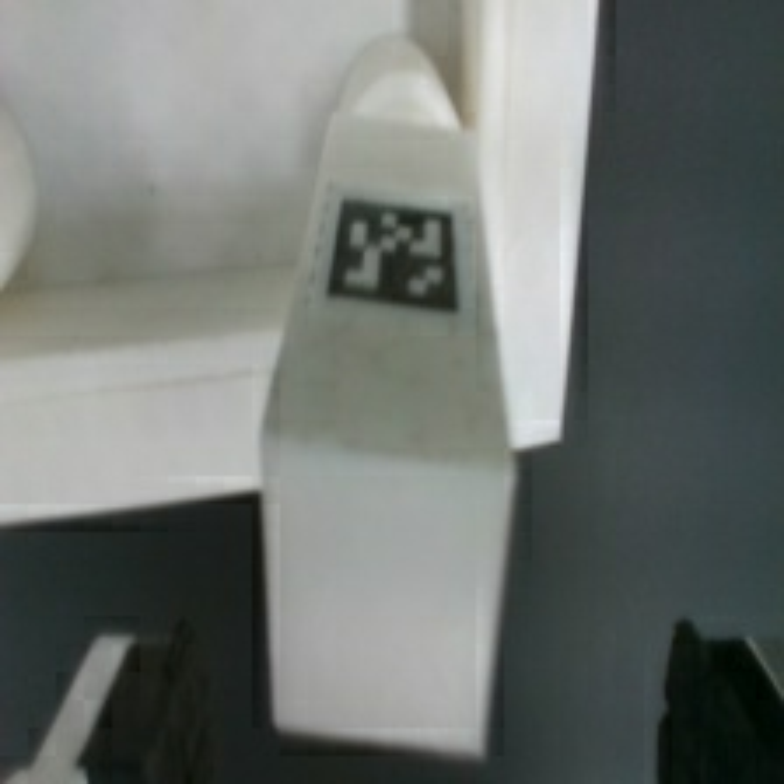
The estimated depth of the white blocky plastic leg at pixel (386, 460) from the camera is 6.7 cm.
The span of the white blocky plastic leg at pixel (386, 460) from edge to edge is 3.0 cm.
